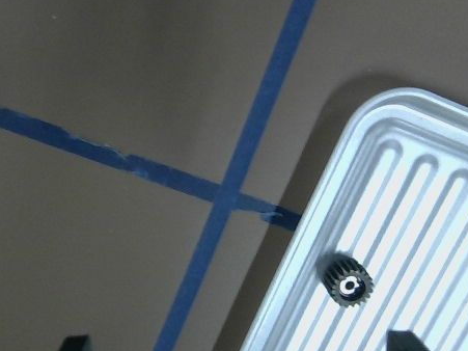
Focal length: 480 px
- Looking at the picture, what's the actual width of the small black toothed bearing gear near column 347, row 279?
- 0.8 in
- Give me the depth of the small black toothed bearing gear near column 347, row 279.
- 9.1 in
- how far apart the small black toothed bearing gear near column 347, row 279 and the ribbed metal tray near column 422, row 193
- 2.2 in
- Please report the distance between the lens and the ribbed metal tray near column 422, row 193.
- 9.2 in
